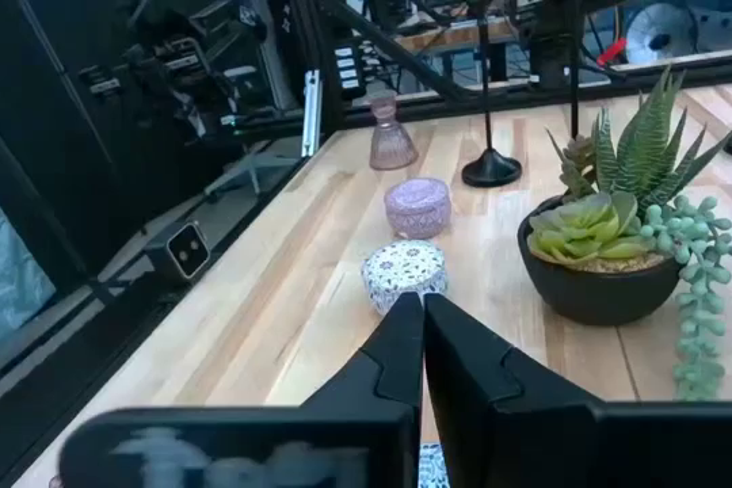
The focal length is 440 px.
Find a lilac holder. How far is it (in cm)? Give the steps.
Position in the image: (419, 197)
Edge pixels: (385, 208), (450, 208)
Apparent size = 450 - 385 = 65 px
Real size ≈ 6.0 cm
Depth = focal length * real size / apparent size = 440 * 6.0 / 65 = 40.6 cm
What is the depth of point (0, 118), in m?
1.776
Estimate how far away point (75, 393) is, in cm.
33.2
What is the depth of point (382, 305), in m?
0.318
